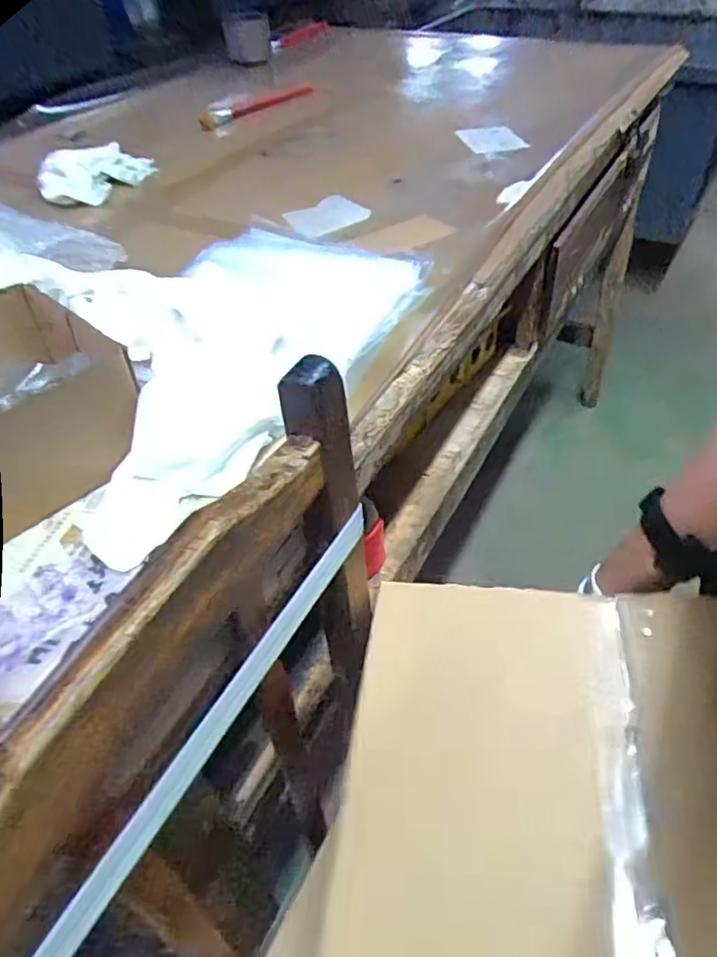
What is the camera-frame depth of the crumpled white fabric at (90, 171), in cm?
91.5
